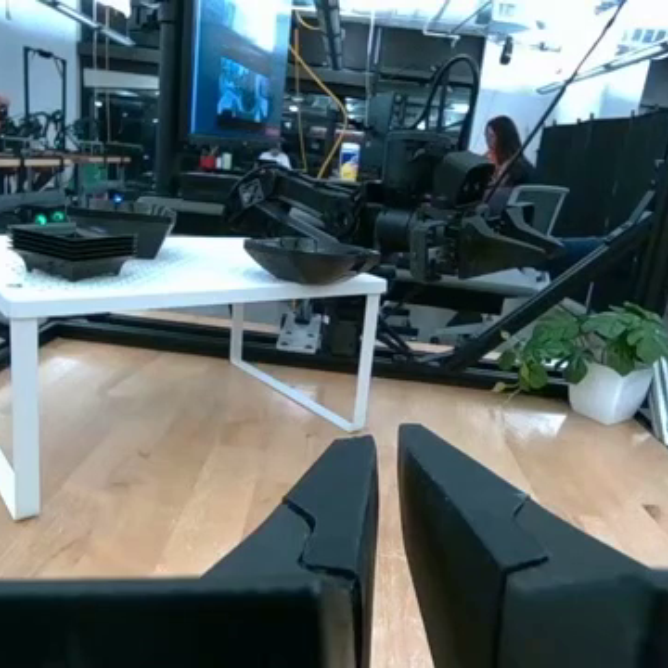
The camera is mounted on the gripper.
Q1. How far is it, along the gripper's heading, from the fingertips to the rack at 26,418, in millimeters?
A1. 241 millimeters

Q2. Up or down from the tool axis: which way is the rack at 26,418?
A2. Down

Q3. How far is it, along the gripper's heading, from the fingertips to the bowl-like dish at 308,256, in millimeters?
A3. 394 millimeters

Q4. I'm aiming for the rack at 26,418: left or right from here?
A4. Left

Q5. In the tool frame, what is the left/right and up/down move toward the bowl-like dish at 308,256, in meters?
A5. Left 0.023 meters and down 0.050 meters

